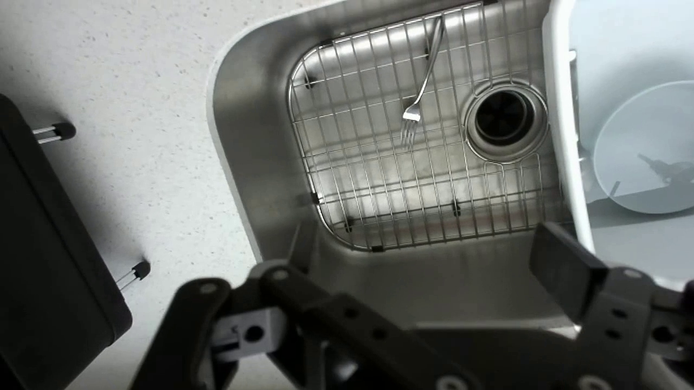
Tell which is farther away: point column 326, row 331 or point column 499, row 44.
point column 499, row 44
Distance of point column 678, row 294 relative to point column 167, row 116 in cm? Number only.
46.2
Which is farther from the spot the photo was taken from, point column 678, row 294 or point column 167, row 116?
point column 167, row 116
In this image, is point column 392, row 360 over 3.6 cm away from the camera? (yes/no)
yes
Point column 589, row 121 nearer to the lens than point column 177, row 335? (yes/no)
no
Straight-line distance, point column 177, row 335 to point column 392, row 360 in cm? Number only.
5.0
